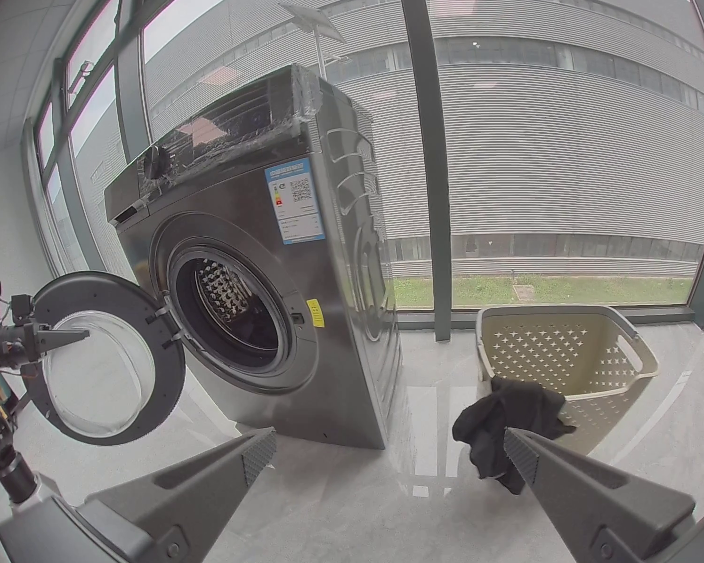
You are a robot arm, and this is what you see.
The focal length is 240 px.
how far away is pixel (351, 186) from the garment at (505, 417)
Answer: 0.474 m
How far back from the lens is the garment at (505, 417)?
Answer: 0.311 m
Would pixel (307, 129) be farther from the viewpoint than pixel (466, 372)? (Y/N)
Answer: N
